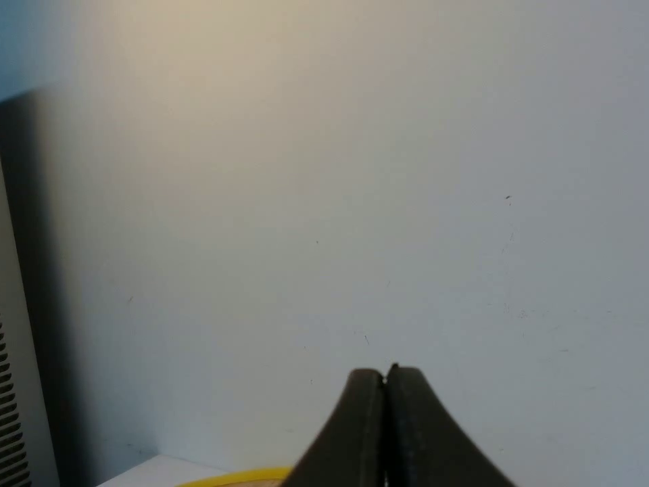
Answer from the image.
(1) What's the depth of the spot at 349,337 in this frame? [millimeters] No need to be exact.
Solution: 784 mm
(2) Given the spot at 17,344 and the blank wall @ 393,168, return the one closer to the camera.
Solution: The blank wall @ 393,168
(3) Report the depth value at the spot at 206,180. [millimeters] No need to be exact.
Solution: 882 mm
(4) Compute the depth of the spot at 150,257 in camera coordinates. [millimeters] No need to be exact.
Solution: 992 mm
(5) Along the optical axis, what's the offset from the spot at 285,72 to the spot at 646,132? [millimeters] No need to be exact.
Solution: -228 mm
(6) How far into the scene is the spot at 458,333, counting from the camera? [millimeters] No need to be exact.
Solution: 686 mm
